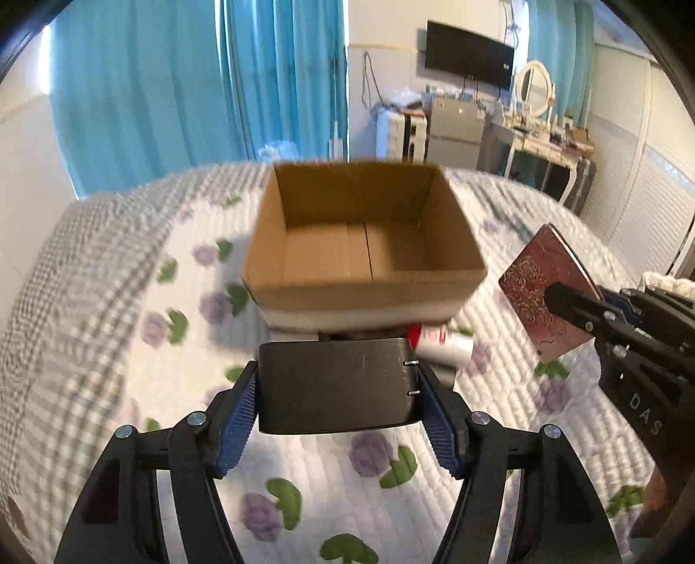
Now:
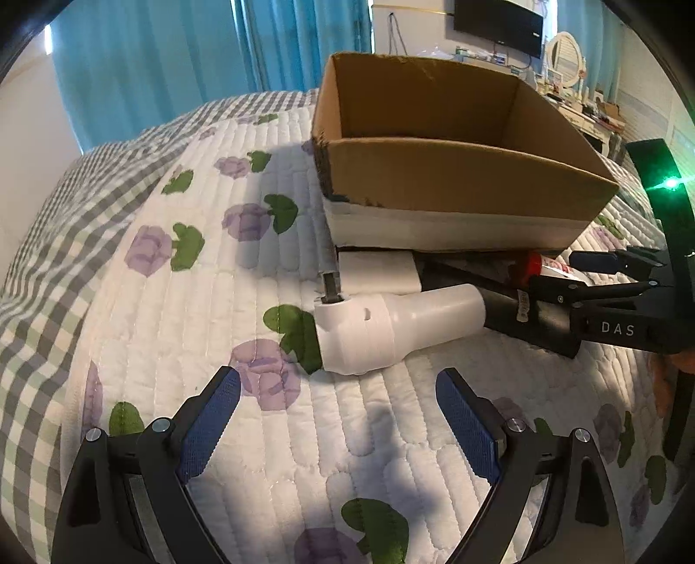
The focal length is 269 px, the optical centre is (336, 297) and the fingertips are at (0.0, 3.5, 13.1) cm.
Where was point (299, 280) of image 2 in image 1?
[246, 352]
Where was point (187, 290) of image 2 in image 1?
[180, 359]
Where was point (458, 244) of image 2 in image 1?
[356, 325]
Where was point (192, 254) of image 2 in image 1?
[181, 333]
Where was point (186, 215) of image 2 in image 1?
[175, 302]
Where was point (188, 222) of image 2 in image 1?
[177, 308]
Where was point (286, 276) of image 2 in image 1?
[238, 349]
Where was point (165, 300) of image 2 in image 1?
[168, 365]
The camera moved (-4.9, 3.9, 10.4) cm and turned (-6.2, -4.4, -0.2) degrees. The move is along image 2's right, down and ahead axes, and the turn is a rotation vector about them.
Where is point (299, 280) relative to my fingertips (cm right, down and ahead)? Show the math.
In image 1: (246, 352)
Lens distortion: too large to triangulate
Depth: about 17.2 cm
Right of the camera = (x - centre x) * depth / focal length = (299 - 336) * 17.2 / 269 = -2.4 cm
Down from the camera = (y - centre y) * depth / focal length = (280 - 297) * 17.2 / 269 = -1.1 cm
Offset = (right, down, depth) - fingertips = (-2.4, -1.1, 17.2) - (0.0, 3.5, 13.1) = (-2.4, -4.6, 4.1) cm
Would closing now pinch that exact spot? no
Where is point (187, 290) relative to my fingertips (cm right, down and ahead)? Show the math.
In image 1: (180, 359)
Lens distortion: too large to triangulate
Depth: about 14.4 cm
Right of the camera: about -9.0 cm
Down from the camera: about -0.4 cm
Offset = (right, down, depth) - fingertips = (-9.0, -0.4, 14.4) - (0.0, 3.5, 13.1) = (-9.0, -3.9, 1.3) cm
Would closing now pinch that exact spot? no
